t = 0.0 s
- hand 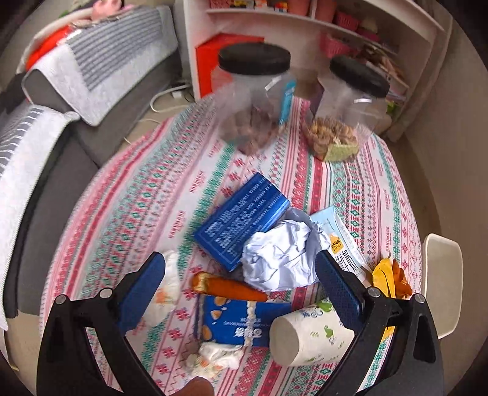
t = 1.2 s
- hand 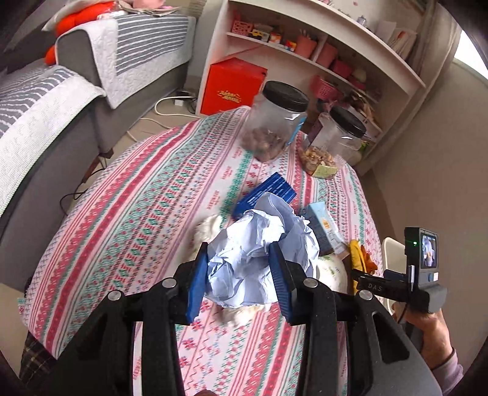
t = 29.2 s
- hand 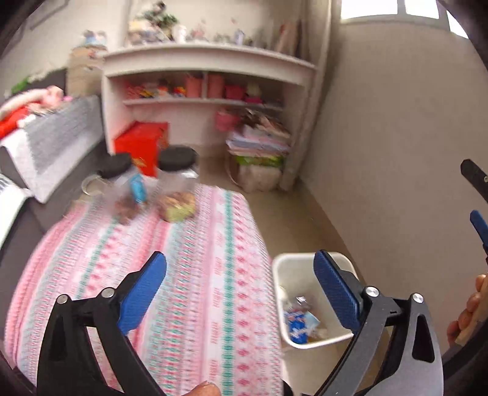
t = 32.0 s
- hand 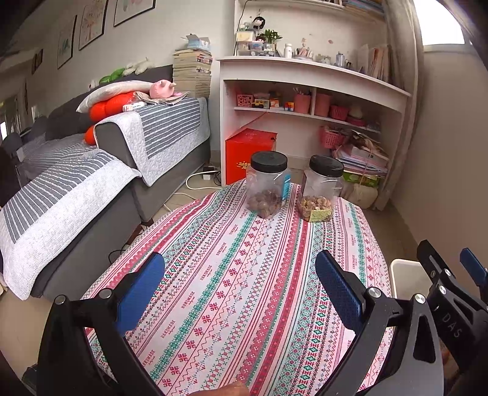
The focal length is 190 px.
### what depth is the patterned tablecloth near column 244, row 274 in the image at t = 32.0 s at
36.6 centimeters.

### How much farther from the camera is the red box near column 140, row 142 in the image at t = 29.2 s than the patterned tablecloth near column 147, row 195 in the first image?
57.7 centimeters.

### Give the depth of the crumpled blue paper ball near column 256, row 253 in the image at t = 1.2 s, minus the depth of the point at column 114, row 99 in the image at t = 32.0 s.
-56.2 centimeters.

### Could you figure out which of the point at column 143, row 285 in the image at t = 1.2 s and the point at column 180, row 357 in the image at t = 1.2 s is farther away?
The point at column 143, row 285 in the image at t = 1.2 s.

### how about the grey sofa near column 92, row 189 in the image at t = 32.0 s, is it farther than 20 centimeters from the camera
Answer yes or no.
Yes.

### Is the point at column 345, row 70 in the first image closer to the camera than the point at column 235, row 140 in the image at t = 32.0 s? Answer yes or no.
Yes.

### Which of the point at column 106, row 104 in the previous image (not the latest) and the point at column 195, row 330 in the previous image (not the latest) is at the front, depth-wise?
The point at column 195, row 330 in the previous image (not the latest).

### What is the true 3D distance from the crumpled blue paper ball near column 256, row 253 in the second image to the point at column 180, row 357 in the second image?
19.0 centimeters.

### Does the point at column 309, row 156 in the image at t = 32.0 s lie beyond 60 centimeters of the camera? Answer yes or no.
Yes.

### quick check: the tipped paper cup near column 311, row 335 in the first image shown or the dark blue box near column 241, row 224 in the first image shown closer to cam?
The tipped paper cup.

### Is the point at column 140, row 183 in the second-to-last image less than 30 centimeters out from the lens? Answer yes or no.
No.

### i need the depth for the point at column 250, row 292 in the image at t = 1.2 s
11.5 centimeters.

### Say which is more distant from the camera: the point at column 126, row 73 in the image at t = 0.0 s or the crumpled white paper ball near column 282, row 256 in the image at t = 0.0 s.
The point at column 126, row 73 in the image at t = 0.0 s.

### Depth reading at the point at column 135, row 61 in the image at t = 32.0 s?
102.6 centimeters.

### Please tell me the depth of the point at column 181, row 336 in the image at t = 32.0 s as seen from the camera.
24.9 centimeters.

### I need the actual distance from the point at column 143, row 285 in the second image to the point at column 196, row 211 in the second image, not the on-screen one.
14.3 centimeters.

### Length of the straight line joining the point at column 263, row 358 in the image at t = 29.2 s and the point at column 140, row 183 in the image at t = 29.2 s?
45.6 centimeters.

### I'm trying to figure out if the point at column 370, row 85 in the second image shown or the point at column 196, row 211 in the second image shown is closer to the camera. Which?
The point at column 196, row 211 in the second image shown.

